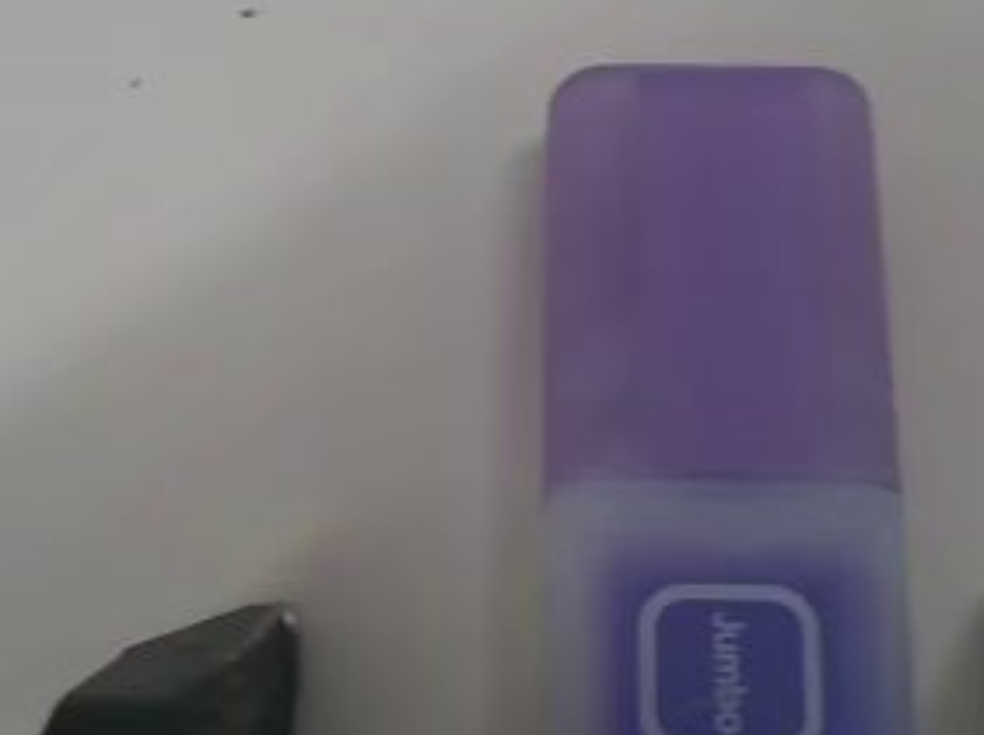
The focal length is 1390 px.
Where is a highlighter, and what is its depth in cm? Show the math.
Position in the image: (716, 383)
Edges: (553, 718), (907, 711)
Span in pixels = sqrt((907 - 553)^2 + (718 - 711)^2) = 354 px
Physical span: about 2.3 cm
Depth = focal length * physical span / span in pixels = 1390 * 2.3 / 354 = 9.0 cm
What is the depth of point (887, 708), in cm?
9.0
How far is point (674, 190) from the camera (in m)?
0.101
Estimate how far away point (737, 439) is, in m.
0.096
